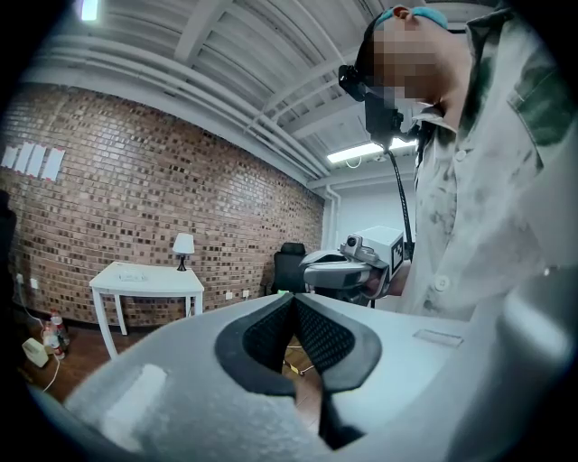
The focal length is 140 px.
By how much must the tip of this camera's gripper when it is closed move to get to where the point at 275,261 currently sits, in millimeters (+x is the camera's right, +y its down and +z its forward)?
(-212, 386, 1733)

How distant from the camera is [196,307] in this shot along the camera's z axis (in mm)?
816

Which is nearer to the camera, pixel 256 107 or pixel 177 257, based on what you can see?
pixel 177 257

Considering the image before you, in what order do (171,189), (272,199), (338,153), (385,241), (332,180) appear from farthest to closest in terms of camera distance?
1. (332,180)
2. (272,199)
3. (338,153)
4. (171,189)
5. (385,241)

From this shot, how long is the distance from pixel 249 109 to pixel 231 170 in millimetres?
750

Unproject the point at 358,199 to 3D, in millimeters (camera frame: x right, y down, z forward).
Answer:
(1424, -620, 2640)

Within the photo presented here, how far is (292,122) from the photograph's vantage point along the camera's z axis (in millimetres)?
1683

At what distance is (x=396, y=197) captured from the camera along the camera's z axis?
86.10 inches

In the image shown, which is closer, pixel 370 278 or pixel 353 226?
pixel 370 278

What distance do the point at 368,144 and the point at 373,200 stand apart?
1440mm

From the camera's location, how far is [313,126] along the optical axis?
1.485 meters

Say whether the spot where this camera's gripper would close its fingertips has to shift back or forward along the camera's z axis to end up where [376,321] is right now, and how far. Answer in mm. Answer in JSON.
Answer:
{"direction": "back", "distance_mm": 45}

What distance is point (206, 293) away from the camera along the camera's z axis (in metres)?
1.336

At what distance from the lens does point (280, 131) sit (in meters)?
1.486

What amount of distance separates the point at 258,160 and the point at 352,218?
6.832 ft

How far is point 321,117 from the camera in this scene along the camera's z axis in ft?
4.422

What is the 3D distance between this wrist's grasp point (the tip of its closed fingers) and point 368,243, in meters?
0.167

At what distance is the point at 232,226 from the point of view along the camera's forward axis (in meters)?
1.601

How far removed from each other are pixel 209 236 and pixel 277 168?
4.900 ft

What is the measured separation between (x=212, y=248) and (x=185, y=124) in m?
1.467

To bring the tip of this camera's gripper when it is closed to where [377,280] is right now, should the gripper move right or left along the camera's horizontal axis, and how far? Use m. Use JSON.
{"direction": "right", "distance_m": 0.136}

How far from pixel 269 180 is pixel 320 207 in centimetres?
157.1

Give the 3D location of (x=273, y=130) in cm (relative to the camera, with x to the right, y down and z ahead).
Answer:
(-22.7, -135.5, 161.4)

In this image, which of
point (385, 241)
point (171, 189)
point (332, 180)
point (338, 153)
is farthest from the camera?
point (332, 180)

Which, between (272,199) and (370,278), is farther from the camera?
(272,199)

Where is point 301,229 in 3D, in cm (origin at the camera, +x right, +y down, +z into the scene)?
(22.0, 0.4, 262.6)

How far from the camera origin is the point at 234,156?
1.566 meters
